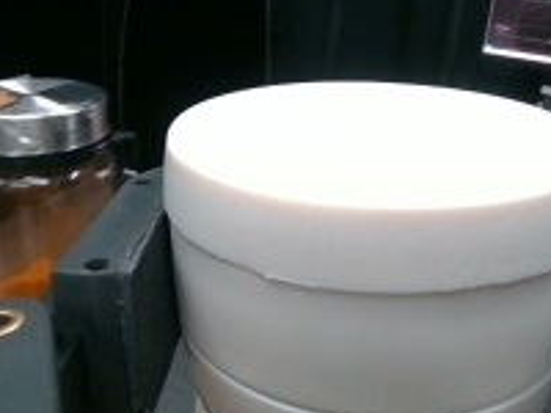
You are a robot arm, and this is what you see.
distance camera the container at (384, 235)
Use mm. About 57mm.
Distance from camera to the point at (296, 395): does it exceed 40mm? Yep.
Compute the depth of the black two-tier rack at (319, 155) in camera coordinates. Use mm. I can't spot any black two-tier rack.
Please compute the straight-line distance between the point at (208, 348) and the point at (106, 6). Use mm. Somewhere around 1374mm.
